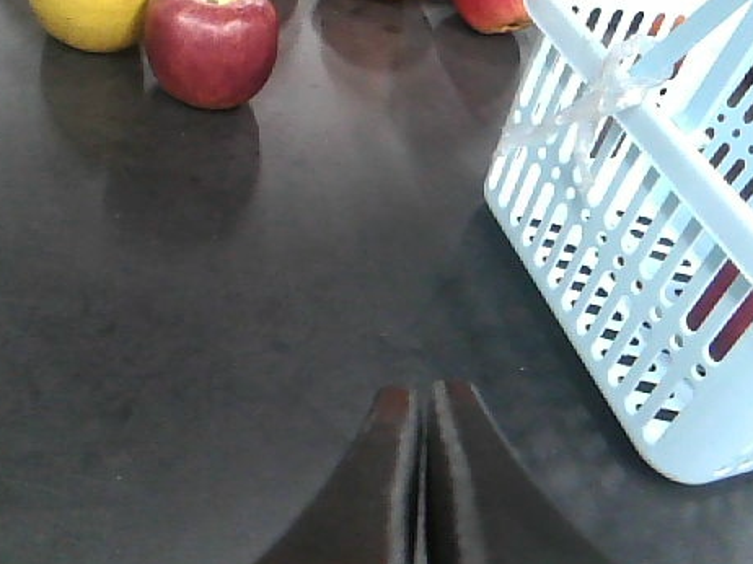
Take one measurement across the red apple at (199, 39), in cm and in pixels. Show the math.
Real span ≈ 7.7 cm
Edges: (144, 39), (277, 39)
Span in the image = 277 - 144 = 133 px
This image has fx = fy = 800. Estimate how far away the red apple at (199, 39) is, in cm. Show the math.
Distance from the camera = focal length * real span / span in the image = 800 * 7.7 / 133 = 46.3 cm
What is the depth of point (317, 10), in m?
0.65
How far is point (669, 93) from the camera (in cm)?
53.6
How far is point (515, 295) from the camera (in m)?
0.47
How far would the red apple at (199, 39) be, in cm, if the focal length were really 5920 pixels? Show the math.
Distance from the camera = focal length * real span / span in the image = 5920 * 7.7 / 133 = 342.7 cm
